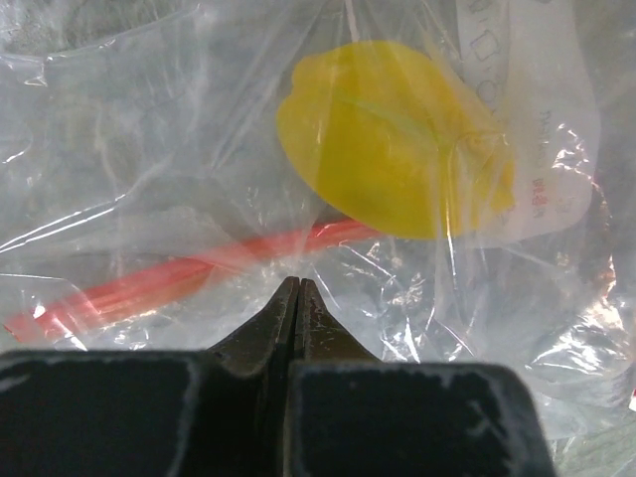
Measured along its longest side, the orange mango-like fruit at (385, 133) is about 10.8 centimeters.
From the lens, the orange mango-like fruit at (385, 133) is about 15.2 centimeters away.
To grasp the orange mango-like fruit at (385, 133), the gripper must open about 7.5 centimeters.
